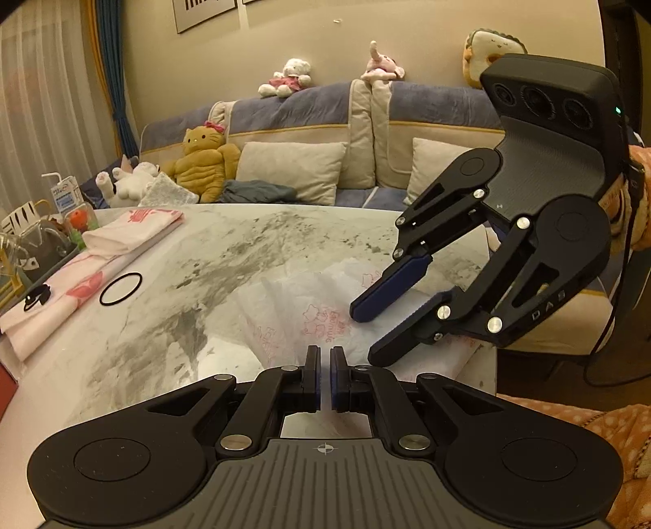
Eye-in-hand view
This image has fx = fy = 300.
**Which is further off, the point at (371, 113) or the point at (465, 511)?
(A) the point at (371, 113)
(B) the point at (465, 511)**
(A) the point at (371, 113)

**Which is further off, the point at (537, 149) or the point at (149, 167)?
(A) the point at (537, 149)
(B) the point at (149, 167)**
(B) the point at (149, 167)

**Which is further off, the point at (507, 163) or the point at (389, 208)?
(A) the point at (507, 163)
(B) the point at (389, 208)**
(B) the point at (389, 208)

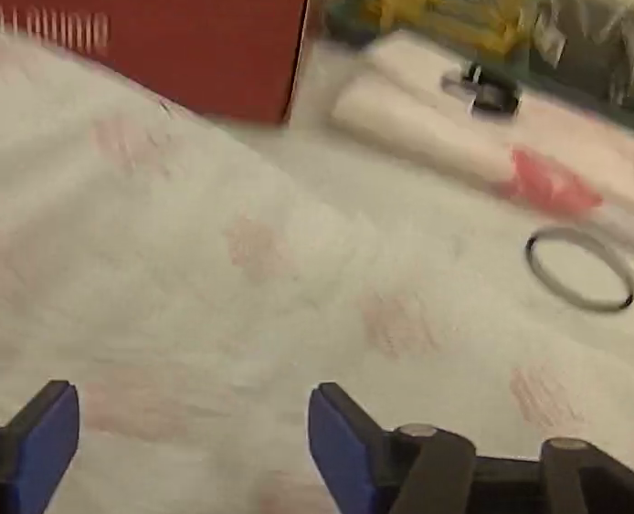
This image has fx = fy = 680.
**Which is further off, the point at (100, 504) or the point at (481, 36)?
(A) the point at (481, 36)
(B) the point at (100, 504)**
(A) the point at (481, 36)

**Which is further off, the point at (176, 64) or the point at (498, 65)?
(A) the point at (498, 65)
(B) the point at (176, 64)**
(A) the point at (498, 65)

**Which is further off, the point at (335, 40) or the point at (511, 226)?
(A) the point at (511, 226)
(B) the point at (335, 40)**
(B) the point at (335, 40)

